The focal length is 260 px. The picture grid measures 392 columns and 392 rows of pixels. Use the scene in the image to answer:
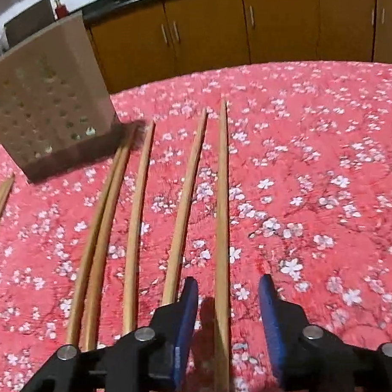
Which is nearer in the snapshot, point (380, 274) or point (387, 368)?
point (387, 368)

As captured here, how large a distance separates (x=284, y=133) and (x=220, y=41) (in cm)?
121.8

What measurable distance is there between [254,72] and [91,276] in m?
0.316

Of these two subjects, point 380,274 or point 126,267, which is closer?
point 380,274

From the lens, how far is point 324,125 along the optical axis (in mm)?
219

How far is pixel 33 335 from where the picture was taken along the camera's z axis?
0.139m

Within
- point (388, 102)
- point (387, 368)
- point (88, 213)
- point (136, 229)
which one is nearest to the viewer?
point (387, 368)

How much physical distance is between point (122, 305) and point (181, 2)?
1.332 metres

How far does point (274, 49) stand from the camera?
3.999ft

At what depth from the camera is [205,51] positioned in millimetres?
1224

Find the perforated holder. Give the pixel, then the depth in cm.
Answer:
(42, 98), 20.3 cm

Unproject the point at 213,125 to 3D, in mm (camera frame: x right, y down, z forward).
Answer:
(16, -69, 251)

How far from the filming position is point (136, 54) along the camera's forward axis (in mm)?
1194

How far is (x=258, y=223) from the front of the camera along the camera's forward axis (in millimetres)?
161

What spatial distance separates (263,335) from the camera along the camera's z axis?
11.4cm

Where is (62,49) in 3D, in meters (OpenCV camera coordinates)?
(-0.114, -0.123, 0.174)

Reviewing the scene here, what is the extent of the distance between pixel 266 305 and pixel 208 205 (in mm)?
96

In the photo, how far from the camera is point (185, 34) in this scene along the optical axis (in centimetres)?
114.5
